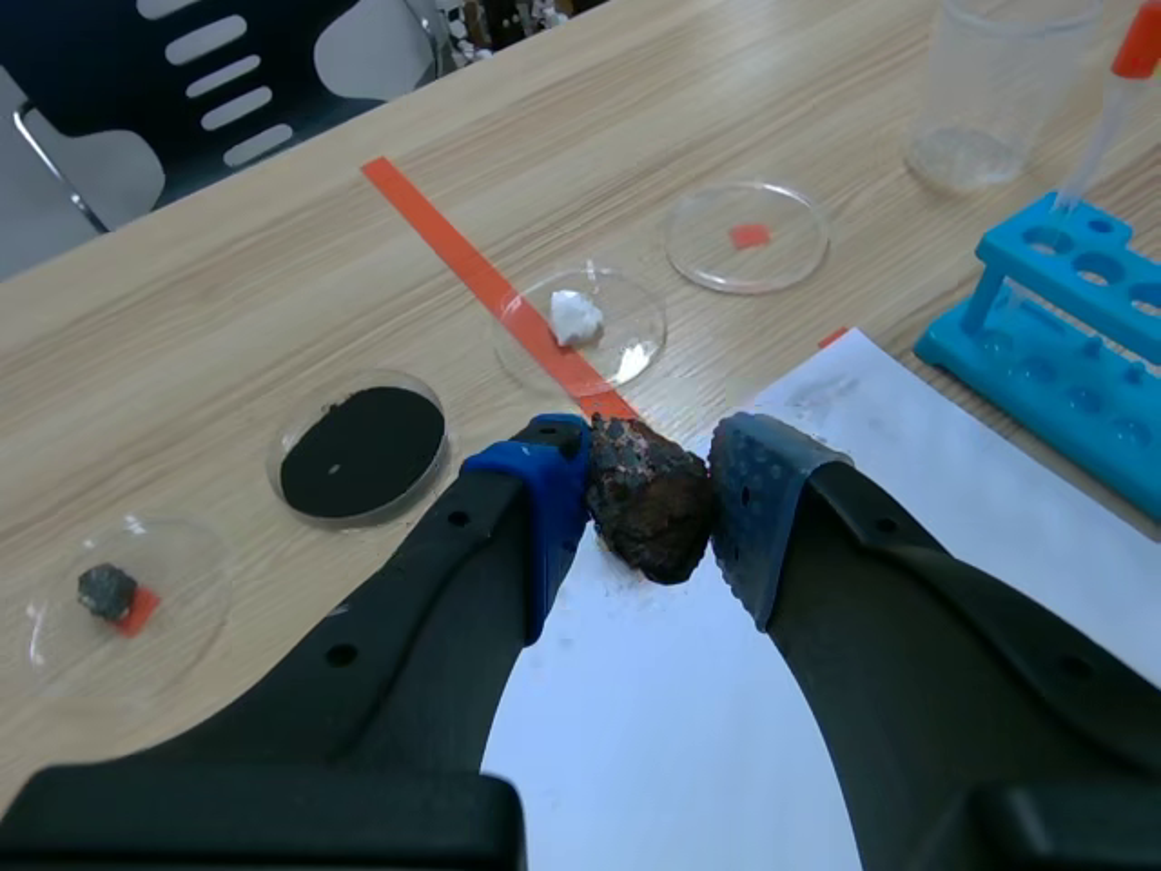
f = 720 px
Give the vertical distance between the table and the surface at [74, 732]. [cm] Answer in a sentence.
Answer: It's 0.0 centimeters up.
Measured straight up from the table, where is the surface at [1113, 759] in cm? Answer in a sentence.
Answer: Its height is 20.9 centimeters.
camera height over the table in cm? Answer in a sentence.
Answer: The camera is at 27.7 centimeters.
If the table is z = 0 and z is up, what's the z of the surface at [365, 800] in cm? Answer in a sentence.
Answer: It's 22.3 centimeters up.
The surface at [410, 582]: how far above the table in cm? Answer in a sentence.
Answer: Its height is 20.0 centimeters.
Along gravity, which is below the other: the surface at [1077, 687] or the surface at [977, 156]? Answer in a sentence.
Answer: The surface at [977, 156] is lower.
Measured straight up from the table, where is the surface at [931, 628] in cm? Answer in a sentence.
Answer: Its height is 19.5 centimeters.
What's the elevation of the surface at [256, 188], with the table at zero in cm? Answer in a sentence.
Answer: Its height is 0.0 centimeters.
